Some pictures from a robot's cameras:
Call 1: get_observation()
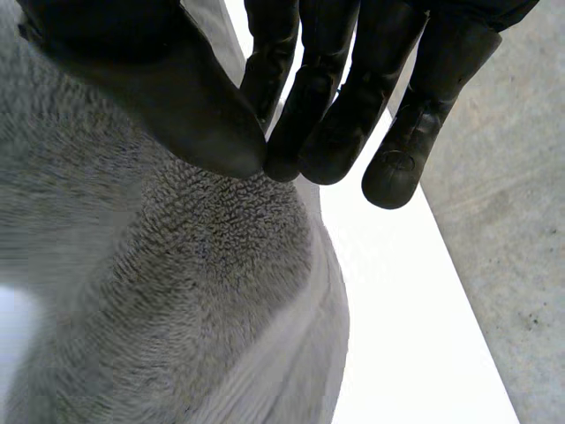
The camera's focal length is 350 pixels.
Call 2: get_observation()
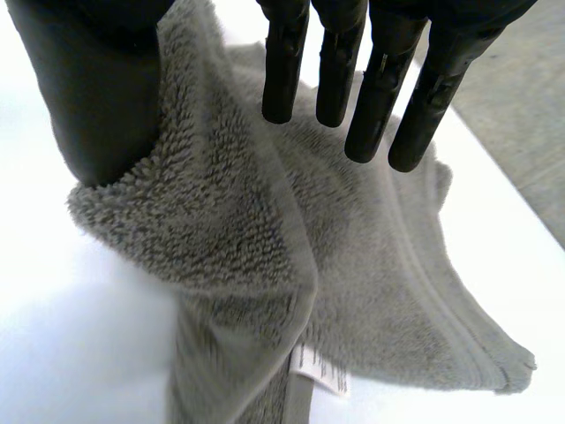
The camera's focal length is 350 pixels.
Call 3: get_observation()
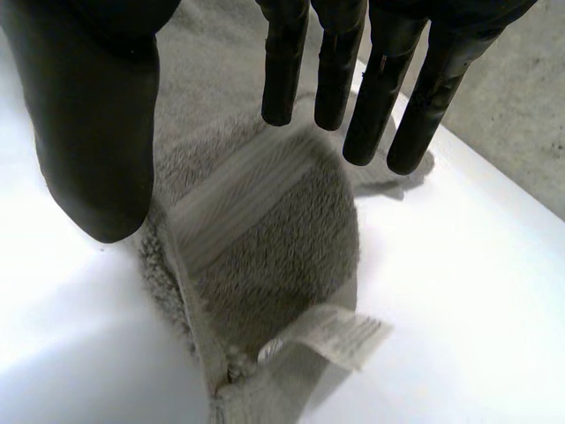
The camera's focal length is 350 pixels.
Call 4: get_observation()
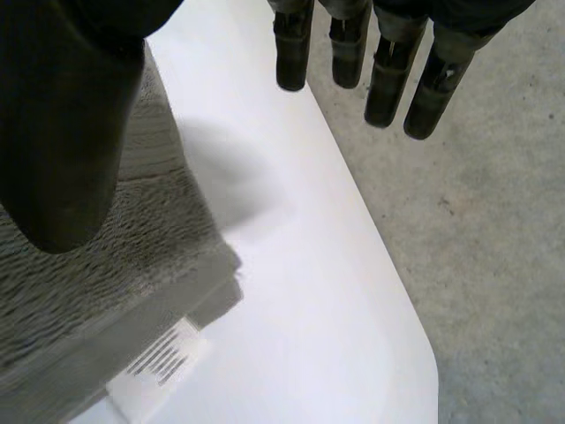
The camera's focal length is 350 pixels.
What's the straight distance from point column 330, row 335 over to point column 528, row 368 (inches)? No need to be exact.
16 in.
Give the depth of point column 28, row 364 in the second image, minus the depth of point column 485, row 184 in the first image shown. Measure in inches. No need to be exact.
-16 in.
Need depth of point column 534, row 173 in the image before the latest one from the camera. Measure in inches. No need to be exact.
22 in.
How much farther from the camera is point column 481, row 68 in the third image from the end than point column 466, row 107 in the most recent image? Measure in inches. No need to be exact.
6 in.
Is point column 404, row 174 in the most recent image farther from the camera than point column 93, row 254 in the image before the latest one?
Yes.
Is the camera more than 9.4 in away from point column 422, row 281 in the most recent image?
Yes.
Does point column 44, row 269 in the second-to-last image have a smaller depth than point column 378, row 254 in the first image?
Yes.
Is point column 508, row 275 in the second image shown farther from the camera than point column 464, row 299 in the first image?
No.
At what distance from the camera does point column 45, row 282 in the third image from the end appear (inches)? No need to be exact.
9 in.
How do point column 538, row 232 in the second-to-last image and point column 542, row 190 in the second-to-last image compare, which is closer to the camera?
Point column 538, row 232 in the second-to-last image.
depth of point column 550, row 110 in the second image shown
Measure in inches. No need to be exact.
21 in.
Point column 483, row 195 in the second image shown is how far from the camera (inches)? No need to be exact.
19 in.
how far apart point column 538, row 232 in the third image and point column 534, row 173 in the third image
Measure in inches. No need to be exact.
6 in.
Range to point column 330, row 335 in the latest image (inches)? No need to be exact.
11 in.
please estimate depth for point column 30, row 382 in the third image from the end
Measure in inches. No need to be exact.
8 in.
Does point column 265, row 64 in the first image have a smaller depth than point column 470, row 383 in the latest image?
Yes.
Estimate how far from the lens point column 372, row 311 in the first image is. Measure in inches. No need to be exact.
15 in.
